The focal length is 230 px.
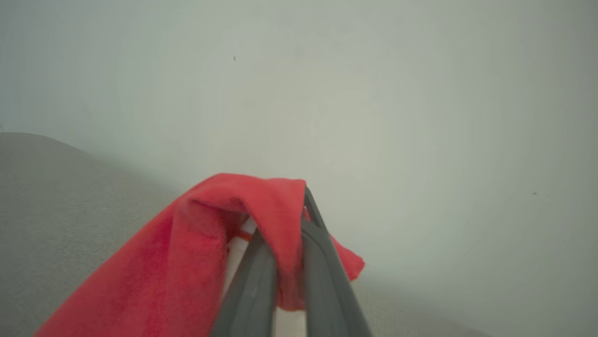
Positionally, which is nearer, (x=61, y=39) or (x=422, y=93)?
(x=422, y=93)

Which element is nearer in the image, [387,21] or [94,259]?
[94,259]

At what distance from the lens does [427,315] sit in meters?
0.315

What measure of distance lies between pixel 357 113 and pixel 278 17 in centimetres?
21.6

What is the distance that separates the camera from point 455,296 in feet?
1.506

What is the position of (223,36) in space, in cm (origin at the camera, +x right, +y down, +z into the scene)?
(-14.8, -28.5, 42.7)

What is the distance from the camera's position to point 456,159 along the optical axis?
1.263 feet

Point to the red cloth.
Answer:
[195, 262]

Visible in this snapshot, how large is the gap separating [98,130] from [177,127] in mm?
256

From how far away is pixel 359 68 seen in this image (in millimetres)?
382

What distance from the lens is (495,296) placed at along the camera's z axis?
43.6cm

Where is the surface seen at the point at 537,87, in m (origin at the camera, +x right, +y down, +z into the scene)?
(0.353, -0.147, 0.322)

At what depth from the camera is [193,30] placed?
438mm

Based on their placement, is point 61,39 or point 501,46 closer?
point 501,46

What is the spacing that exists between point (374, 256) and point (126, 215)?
447 mm

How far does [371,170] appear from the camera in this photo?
43.0 cm

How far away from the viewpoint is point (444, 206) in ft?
1.357

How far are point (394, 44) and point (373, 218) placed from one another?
30.5 centimetres
